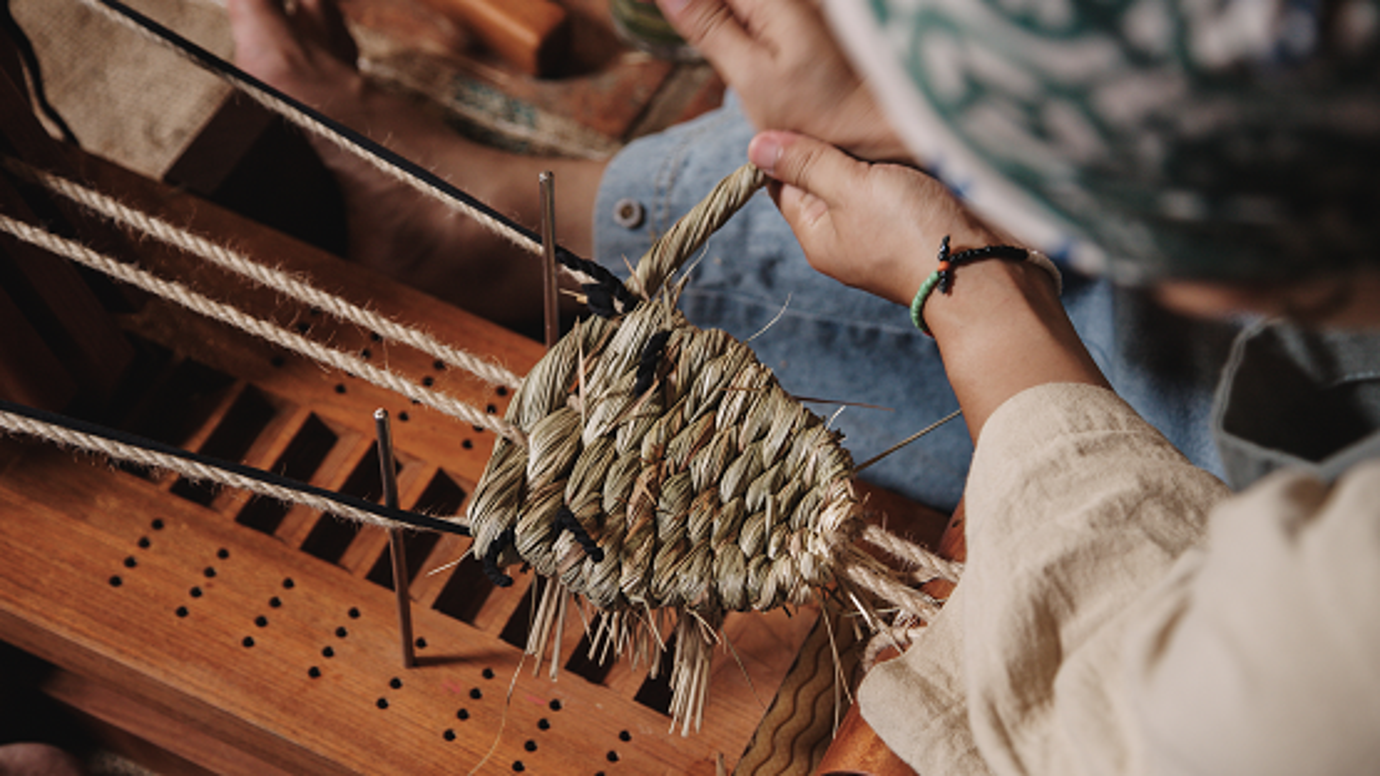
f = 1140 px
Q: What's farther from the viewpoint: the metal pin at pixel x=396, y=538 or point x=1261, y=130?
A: the metal pin at pixel x=396, y=538
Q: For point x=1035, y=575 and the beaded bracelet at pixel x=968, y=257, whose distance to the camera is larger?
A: the beaded bracelet at pixel x=968, y=257
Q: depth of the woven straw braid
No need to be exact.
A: 487mm
